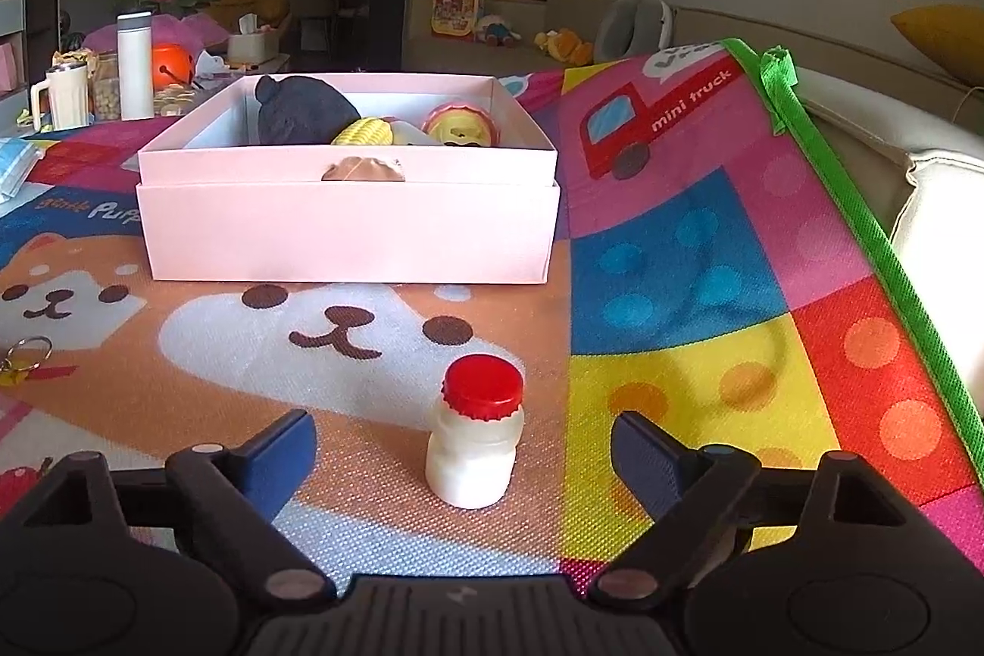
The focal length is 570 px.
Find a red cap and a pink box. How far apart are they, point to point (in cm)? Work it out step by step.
Red cap: pixel (483, 386), depth ≈ 14.7 cm
Pink box: pixel (346, 221), depth ≈ 25.4 cm
Difference in the image plane ≈ 8.0 cm
Depth difference = 25.4 - 14.7 = 10.7 cm
Distance = √(difference in the image plane² + depth difference²) = √(8.0² + 10.7²) = 13.4 cm
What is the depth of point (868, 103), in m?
0.226
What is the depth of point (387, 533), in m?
0.152
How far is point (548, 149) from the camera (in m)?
0.258
